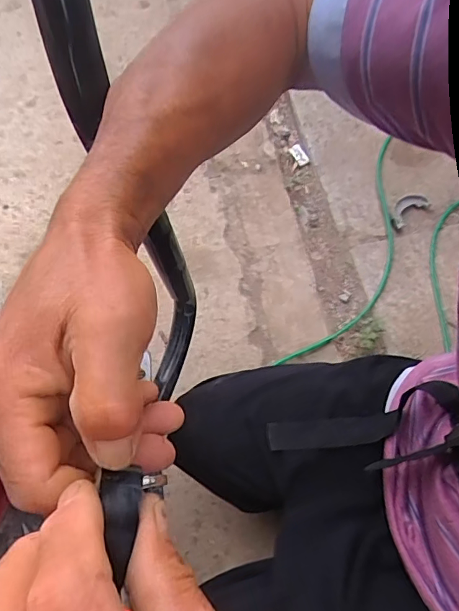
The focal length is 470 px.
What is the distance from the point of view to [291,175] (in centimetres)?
107.1

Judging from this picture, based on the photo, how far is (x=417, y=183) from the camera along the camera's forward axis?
3.452 feet

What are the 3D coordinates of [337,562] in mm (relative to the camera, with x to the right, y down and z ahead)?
(113, 270, 499)

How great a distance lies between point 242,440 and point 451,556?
0.27m

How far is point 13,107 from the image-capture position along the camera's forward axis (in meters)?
1.11

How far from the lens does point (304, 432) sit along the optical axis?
0.56m

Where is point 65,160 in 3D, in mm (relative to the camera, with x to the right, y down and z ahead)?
(-366, -325, 1058)

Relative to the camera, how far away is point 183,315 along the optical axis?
0.60 m

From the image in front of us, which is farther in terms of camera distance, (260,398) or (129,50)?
(129,50)

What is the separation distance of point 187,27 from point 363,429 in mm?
435

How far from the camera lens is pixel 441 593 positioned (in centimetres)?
42.9

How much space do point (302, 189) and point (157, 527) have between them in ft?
3.18

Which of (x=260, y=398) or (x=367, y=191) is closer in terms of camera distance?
(x=260, y=398)

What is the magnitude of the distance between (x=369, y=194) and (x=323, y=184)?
10.6cm

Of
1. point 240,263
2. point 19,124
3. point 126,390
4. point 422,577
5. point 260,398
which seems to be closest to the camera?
point 126,390

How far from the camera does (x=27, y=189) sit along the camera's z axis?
1000 mm

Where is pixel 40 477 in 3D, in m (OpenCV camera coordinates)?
(-0.071, 0.064, 0.177)

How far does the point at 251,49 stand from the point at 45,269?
189mm

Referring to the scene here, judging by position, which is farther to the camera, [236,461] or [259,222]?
[259,222]

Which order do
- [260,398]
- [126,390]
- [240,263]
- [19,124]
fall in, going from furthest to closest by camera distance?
[19,124] > [240,263] > [260,398] > [126,390]

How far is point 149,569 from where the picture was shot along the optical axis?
168 millimetres

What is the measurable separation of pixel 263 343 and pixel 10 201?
60.8cm

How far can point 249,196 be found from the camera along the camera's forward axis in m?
1.08
